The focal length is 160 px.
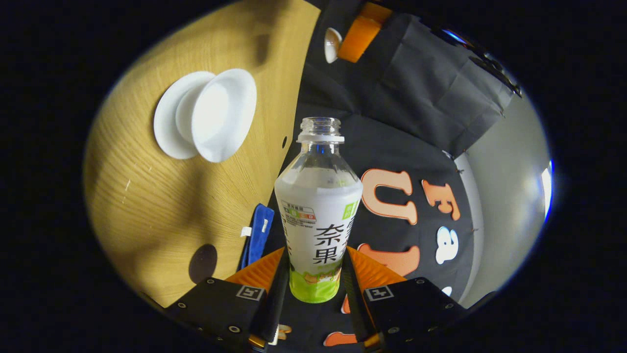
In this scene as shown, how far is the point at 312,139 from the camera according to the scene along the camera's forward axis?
0.277 ft

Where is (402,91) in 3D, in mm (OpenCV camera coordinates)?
(512, -590, 667)

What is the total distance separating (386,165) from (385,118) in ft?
1.242

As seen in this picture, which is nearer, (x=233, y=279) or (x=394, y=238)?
(x=233, y=279)

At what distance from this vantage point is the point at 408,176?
72.9 centimetres

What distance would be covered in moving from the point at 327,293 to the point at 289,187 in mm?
124

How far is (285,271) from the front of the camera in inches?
4.08

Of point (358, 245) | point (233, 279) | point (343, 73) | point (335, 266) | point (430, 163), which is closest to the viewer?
point (233, 279)

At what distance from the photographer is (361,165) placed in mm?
707

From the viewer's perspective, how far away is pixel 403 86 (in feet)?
2.084

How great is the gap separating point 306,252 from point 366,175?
0.641m

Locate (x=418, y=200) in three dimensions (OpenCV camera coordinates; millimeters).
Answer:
(510, 112, 649)

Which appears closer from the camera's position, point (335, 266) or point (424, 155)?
point (335, 266)

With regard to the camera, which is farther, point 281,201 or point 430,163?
point 430,163

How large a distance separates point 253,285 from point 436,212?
0.886 m

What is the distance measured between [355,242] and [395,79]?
0.955m

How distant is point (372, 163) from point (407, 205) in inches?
11.18

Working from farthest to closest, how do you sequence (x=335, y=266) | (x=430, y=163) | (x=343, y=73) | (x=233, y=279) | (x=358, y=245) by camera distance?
(x=430, y=163) > (x=343, y=73) > (x=358, y=245) > (x=335, y=266) > (x=233, y=279)

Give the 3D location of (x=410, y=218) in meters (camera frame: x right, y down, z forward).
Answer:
(0.425, 0.191, 0.583)

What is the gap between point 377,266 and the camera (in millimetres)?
94

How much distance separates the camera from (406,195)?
2.150 ft

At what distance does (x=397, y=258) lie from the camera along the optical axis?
0.471 m

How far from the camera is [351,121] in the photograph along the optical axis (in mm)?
857
